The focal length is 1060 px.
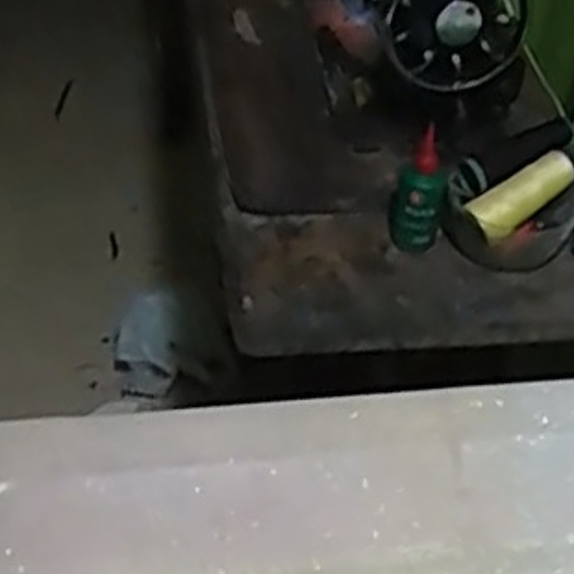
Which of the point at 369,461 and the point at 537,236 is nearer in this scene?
the point at 369,461

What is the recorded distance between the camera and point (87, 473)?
736mm

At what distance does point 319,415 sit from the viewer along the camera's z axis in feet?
2.57

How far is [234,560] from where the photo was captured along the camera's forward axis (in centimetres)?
69.6

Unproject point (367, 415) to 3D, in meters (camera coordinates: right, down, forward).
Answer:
(0.060, 0.096, 0.784)

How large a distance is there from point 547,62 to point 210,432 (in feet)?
1.88

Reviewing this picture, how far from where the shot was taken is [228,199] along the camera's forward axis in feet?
3.23

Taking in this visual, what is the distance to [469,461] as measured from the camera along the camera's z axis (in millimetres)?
757

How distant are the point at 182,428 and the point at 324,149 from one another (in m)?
0.40

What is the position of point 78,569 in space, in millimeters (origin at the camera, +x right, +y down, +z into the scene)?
(-131, 178, 681)

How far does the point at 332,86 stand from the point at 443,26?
0.738 ft

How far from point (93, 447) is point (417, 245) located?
34.8cm

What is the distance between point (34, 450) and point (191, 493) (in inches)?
4.52

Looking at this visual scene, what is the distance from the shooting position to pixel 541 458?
0.75 meters

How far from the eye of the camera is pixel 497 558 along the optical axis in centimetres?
70.0

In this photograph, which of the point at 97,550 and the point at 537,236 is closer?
the point at 97,550

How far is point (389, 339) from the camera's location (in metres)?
0.88

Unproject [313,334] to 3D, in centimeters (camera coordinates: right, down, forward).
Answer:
(2.3, 3.9, 87.9)

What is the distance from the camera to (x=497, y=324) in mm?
878

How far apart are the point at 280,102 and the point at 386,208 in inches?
8.28

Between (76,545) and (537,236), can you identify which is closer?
(76,545)
